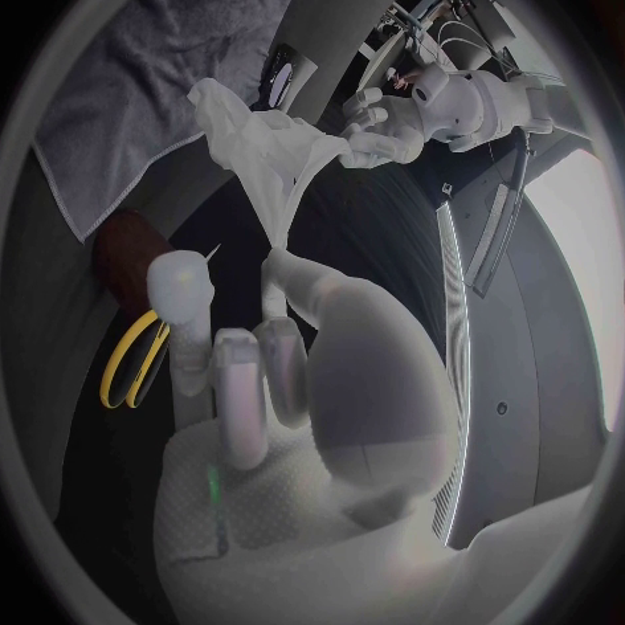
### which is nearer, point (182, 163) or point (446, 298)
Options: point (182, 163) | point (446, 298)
point (182, 163)

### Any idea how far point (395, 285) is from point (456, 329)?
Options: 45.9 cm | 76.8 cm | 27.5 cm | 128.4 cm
76.8 cm

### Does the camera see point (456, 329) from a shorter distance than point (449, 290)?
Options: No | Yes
Yes

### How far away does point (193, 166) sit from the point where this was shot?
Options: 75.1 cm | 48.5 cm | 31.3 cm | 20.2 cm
20.2 cm

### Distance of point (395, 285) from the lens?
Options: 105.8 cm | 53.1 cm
105.8 cm

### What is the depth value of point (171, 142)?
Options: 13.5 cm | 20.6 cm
13.5 cm

